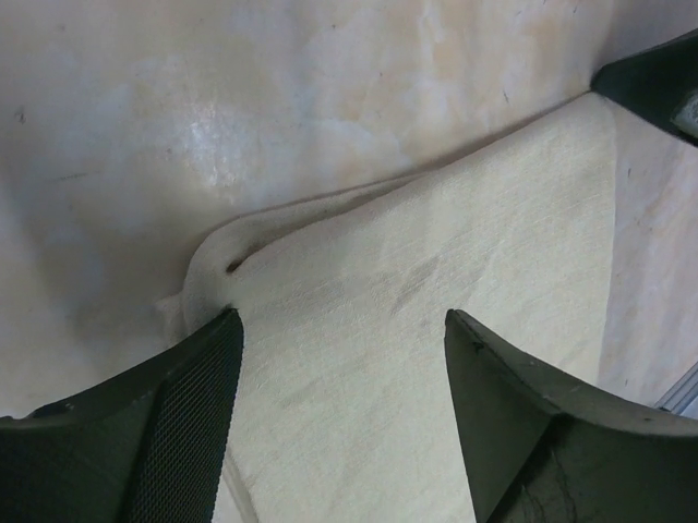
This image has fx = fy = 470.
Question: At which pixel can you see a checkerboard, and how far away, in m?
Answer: Not in frame

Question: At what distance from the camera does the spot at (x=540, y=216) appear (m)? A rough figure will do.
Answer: 0.26

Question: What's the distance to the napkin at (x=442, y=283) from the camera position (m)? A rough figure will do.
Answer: 0.22

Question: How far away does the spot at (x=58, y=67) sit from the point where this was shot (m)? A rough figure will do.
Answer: 0.11

